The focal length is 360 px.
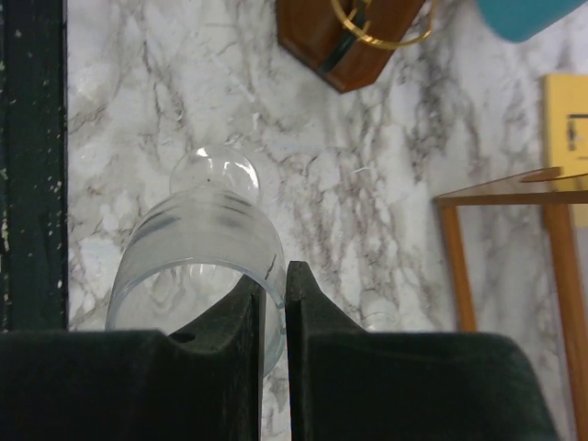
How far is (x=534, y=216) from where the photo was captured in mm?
502

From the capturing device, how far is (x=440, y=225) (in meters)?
0.455

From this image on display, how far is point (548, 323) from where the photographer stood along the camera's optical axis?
51.6cm

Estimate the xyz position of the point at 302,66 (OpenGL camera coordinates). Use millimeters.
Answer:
(8, 170, -395)

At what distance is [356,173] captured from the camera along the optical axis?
41.9 cm

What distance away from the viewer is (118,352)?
3.3 cm

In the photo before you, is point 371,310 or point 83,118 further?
point 371,310

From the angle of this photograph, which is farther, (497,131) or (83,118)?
(497,131)

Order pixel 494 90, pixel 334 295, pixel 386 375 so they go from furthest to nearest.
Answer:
pixel 494 90 → pixel 334 295 → pixel 386 375

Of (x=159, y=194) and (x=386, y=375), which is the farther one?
(x=159, y=194)

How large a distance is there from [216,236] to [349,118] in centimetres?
31.3

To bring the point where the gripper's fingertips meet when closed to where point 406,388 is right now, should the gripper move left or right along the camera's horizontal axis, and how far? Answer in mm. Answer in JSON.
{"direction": "right", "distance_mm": 17}

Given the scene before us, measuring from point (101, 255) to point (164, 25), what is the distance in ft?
0.764

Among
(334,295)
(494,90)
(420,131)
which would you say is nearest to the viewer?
(334,295)

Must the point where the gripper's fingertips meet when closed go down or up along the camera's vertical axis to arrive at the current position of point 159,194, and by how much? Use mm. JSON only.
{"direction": "up", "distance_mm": 46}

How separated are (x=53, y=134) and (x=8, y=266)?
0.126m

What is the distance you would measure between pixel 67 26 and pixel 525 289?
0.624 m

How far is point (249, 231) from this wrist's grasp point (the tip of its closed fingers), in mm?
20

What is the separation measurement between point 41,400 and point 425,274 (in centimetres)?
46.3

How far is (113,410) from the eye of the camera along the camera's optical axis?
3.1cm

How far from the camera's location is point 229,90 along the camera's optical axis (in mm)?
373

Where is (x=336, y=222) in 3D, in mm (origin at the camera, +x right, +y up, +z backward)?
(47, -1, -413)

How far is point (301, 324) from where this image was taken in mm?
83

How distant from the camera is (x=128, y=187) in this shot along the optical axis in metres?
0.347

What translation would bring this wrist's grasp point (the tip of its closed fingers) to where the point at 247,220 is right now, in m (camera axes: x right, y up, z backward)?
(-0.015, 0.019, -0.013)

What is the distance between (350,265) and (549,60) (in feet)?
1.351

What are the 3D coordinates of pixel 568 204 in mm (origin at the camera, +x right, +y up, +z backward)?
(224, 15, -294)
